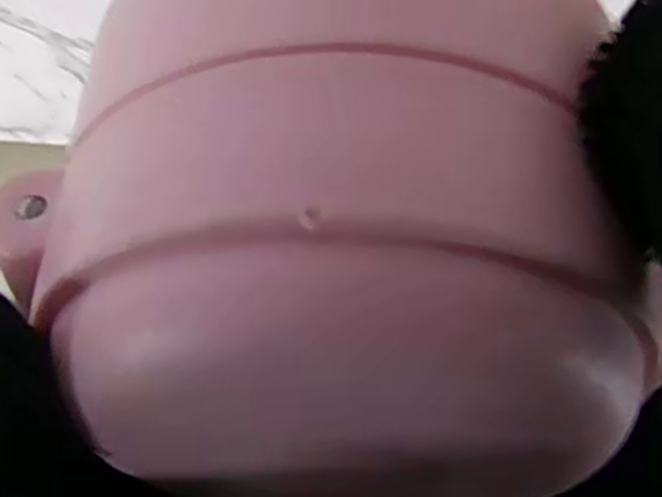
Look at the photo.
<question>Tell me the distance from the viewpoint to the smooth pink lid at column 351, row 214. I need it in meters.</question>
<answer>Its depth is about 0.080 m.</answer>
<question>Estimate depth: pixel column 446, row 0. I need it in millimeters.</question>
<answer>That's 91 mm.</answer>
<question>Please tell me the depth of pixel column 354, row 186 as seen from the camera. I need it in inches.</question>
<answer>Roughly 3.2 in from the viewpoint.</answer>
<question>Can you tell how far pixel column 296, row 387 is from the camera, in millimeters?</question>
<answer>81 mm.</answer>
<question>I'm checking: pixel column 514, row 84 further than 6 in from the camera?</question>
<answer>No</answer>
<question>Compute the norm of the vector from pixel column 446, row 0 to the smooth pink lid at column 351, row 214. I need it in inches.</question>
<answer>approx 1.1 in</answer>
